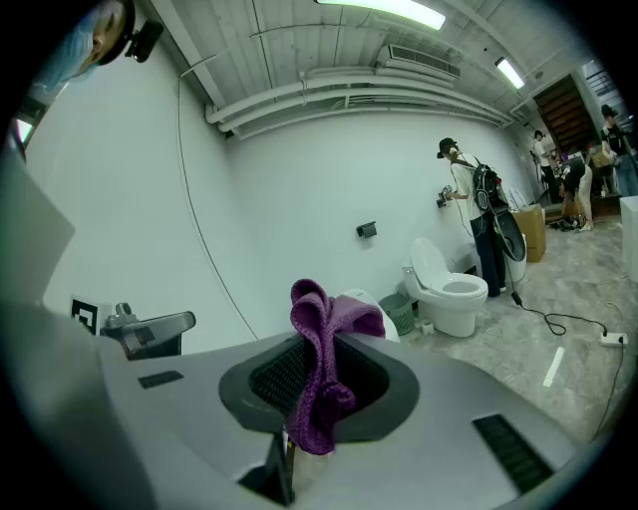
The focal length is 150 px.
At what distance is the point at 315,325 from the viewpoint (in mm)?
98

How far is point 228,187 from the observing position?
1.238m

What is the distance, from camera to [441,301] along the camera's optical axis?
0.930 metres

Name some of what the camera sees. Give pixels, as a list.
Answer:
- purple cloth (319, 369)

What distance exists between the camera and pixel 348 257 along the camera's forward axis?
1502mm

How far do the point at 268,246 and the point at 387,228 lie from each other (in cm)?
125.1

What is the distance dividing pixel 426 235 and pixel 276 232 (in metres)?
1.681

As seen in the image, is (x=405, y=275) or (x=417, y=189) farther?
(x=417, y=189)

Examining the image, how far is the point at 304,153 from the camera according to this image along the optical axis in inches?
57.57

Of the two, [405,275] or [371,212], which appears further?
[371,212]

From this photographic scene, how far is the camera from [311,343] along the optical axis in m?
0.089

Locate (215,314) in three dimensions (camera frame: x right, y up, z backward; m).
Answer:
(-0.500, -0.284, -0.604)

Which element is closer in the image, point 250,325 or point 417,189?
point 250,325

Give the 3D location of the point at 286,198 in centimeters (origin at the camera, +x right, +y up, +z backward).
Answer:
(-34.9, 57.1, -145.9)

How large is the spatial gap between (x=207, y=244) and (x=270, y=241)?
741mm

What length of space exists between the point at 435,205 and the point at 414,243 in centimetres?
83.4

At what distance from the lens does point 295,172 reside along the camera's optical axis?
1460mm

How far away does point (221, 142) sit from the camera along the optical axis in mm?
1277
